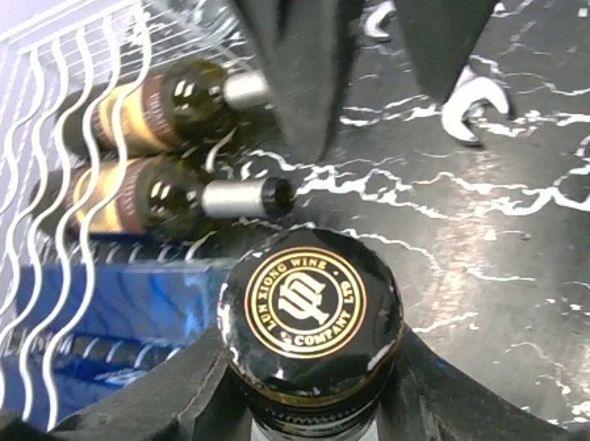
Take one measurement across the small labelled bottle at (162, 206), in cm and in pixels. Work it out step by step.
Real span ~ 6.7 cm
Edge pixels: (162, 156), (162, 240)
Apparent span = 240 - 156 = 84 px
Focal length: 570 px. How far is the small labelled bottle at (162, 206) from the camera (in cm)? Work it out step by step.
Depth = focal length * real span / apparent span = 570 * 6.7 / 84 = 45.5 cm
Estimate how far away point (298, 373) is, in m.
0.090
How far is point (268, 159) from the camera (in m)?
0.484
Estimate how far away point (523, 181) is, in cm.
34.3
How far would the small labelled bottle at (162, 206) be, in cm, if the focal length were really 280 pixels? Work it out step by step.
Depth = focal length * real span / apparent span = 280 * 6.7 / 84 = 22.3 cm
